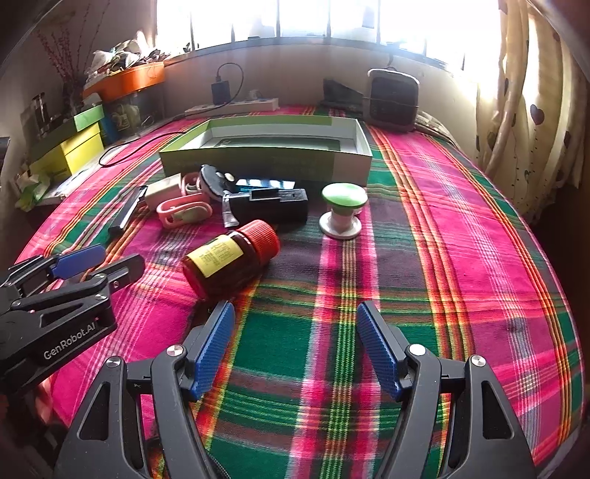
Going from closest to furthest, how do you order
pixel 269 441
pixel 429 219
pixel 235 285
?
pixel 269 441
pixel 235 285
pixel 429 219

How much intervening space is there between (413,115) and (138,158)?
0.550 meters

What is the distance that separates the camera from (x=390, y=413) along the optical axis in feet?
0.271

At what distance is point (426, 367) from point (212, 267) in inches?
4.19

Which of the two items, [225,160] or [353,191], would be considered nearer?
[353,191]

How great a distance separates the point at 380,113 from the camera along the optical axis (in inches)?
15.29

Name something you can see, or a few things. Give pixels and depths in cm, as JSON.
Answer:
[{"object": "white charger plug", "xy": [162, 192], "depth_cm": 19.1}, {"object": "green-topped knob", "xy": [342, 210], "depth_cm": 15.6}, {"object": "black lamp", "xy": [269, 206], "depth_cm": 17.0}, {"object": "open green box", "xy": [266, 158], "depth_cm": 21.7}, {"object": "red cap", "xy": [260, 241], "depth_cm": 13.2}]

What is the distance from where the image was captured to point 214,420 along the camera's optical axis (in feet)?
0.267

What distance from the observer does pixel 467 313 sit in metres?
0.118

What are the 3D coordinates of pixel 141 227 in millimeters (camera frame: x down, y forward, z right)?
(-19, 182, -146)

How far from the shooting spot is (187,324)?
0.389 ft

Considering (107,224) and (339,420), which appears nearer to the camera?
(339,420)

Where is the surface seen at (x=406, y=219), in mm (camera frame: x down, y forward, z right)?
(-26, 189, 103)

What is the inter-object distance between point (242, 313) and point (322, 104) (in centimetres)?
62.5

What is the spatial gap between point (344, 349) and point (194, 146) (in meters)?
0.331

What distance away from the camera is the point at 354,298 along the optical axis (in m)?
0.133

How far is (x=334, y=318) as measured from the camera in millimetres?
123

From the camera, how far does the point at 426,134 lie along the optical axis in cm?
43.3
